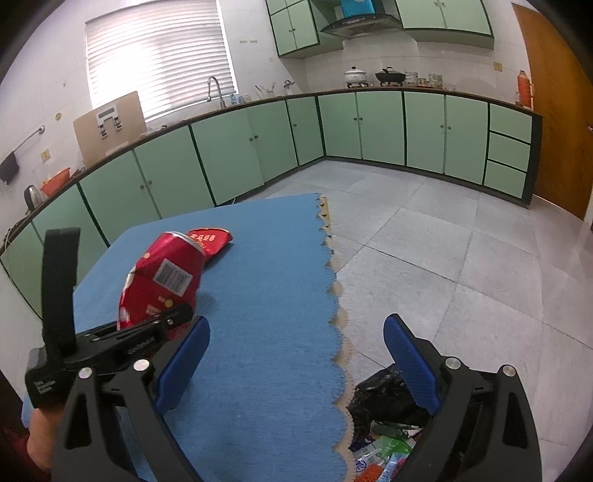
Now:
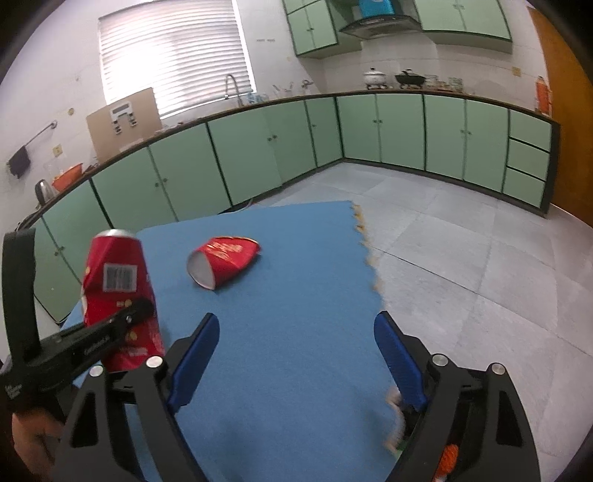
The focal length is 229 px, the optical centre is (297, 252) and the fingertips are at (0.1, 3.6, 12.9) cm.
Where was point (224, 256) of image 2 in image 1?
[199, 245]
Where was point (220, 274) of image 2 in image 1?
[194, 262]
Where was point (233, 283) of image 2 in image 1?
[206, 270]
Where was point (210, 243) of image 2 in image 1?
[188, 235]
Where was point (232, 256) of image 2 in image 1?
[206, 245]
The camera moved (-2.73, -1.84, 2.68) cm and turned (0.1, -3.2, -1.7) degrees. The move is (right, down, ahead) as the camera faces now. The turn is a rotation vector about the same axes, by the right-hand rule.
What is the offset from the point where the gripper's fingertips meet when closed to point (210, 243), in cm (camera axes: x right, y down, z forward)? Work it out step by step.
Same point in image 1: (188, 235)
Lens distortion: too large to triangulate
Depth ≈ 31.5 cm
Right of the camera ≈ -12.6 cm
Down from the camera ≈ -1.3 cm
From the fingertips = (right, down, depth) − fingertips = (-12.6, -1.3, 31.5) − (0.1, 3.6, 12.9) = (-12.7, -4.9, 18.6) cm
Between the fingers? no
